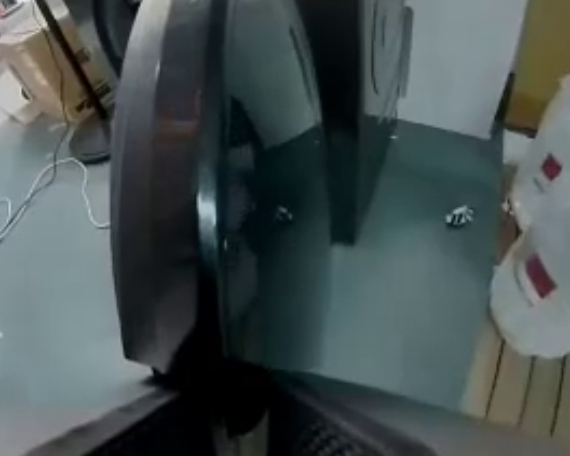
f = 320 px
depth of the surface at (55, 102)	125.2 centimeters
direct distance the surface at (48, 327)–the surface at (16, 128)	139.6 centimeters
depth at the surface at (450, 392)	58.6 centimeters
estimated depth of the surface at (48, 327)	75.8 centimeters
